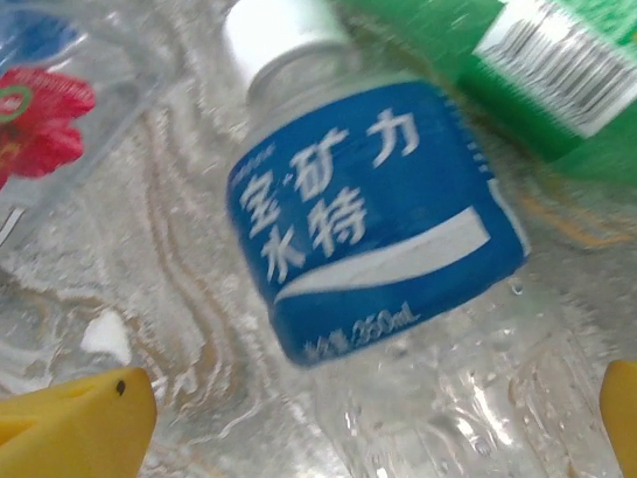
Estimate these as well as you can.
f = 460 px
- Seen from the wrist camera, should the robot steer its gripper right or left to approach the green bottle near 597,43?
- right
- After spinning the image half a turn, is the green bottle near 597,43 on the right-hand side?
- no
